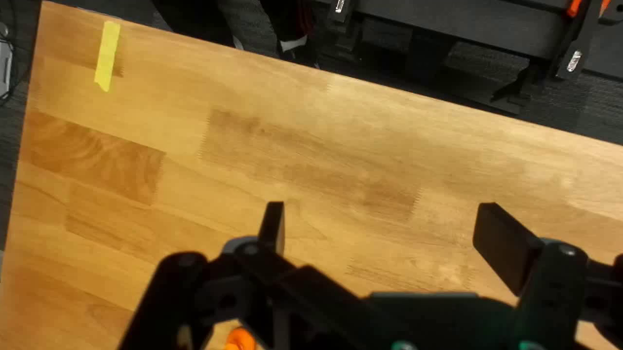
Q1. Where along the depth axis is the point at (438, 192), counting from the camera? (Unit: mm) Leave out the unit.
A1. 393

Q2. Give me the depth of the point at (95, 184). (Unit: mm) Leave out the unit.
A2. 489

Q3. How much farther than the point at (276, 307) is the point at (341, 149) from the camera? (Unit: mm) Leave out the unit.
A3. 317

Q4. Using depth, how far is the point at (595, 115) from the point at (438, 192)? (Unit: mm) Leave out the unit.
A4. 1024

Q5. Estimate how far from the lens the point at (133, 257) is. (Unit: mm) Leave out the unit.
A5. 486

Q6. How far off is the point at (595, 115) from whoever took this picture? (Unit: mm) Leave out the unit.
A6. 1087

